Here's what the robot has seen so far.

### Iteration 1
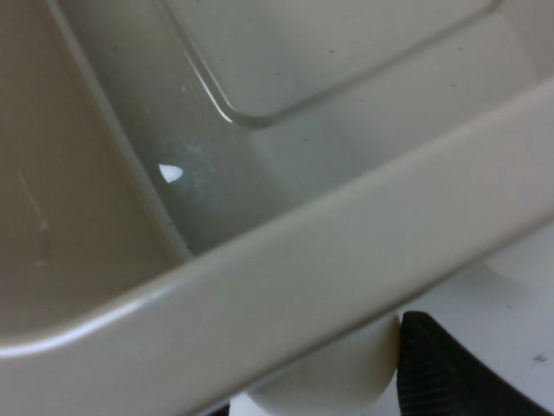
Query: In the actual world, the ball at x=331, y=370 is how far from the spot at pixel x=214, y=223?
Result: 6cm or so.
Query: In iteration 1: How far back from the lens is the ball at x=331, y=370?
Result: 10cm from the camera.

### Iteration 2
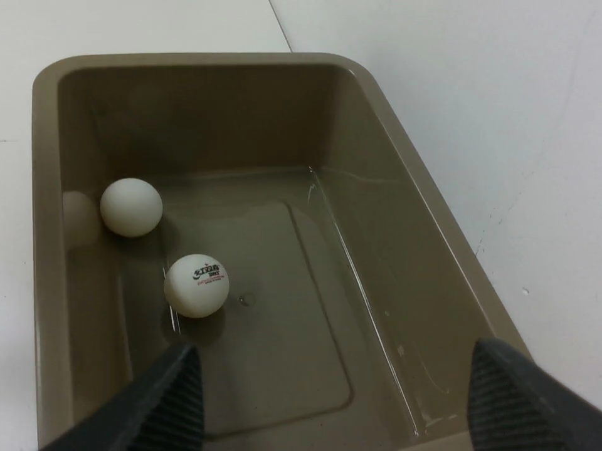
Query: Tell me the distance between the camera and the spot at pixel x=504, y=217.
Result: Close to 29cm.
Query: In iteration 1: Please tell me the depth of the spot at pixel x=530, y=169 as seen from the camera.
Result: Roughly 5cm.
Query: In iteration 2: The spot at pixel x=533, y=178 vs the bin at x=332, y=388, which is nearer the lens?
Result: The spot at pixel x=533, y=178, it seems.
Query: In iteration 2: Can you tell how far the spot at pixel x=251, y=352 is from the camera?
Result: Close to 35cm.
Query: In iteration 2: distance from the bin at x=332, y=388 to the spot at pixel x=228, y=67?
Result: Looks like 22cm.
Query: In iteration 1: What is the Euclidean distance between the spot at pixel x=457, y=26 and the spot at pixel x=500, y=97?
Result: Around 3cm.
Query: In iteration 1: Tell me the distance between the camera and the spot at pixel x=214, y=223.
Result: I'd say 14cm.
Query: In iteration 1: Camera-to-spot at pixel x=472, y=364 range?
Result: Roughly 9cm from the viewpoint.
